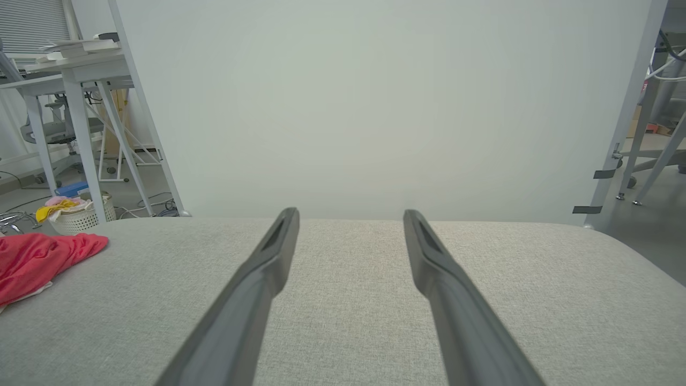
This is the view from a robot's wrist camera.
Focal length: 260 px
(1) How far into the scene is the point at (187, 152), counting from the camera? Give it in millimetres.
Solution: 777 mm
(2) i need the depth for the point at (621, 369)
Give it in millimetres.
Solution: 212 mm
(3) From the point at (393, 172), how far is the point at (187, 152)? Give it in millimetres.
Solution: 606 mm
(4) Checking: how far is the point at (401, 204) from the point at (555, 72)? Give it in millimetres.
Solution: 435 mm
